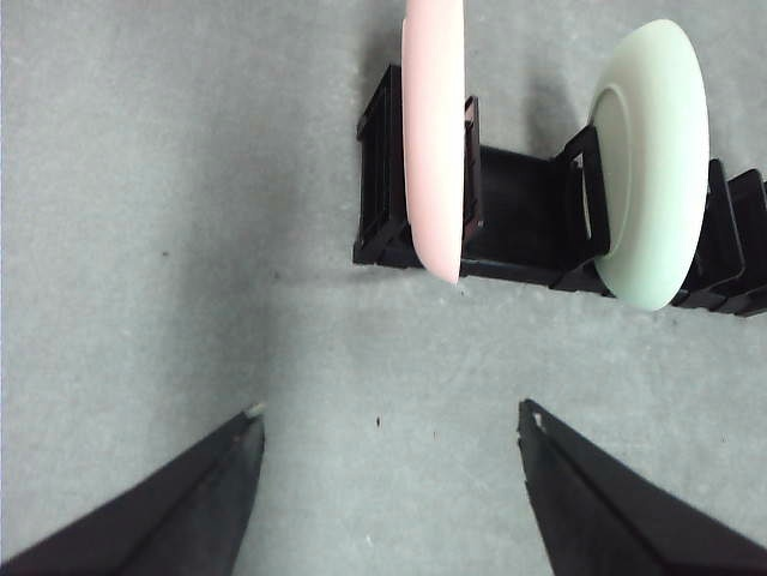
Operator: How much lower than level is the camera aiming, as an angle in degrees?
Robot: 64 degrees
